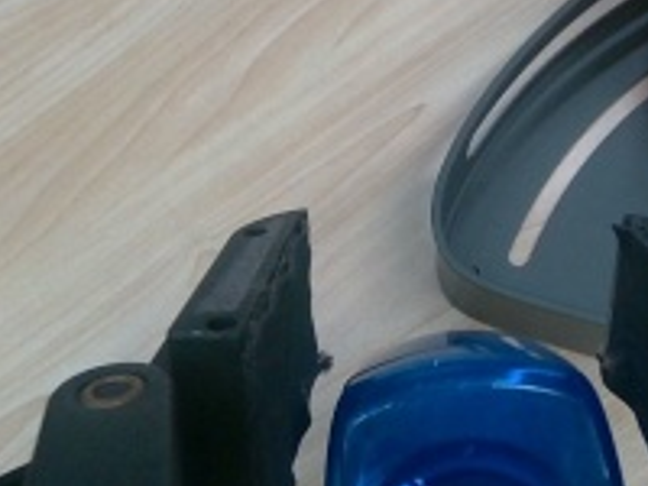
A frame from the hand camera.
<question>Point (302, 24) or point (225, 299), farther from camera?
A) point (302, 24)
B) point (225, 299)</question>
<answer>A</answer>
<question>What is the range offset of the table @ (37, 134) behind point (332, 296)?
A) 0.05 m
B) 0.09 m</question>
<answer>A</answer>
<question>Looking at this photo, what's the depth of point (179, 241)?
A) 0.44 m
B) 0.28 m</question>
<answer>B</answer>
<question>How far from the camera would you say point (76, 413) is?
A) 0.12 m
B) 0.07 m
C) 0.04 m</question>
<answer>B</answer>
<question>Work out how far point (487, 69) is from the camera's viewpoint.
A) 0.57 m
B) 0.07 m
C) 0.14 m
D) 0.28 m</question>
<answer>D</answer>
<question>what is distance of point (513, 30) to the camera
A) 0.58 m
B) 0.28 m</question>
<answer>B</answer>
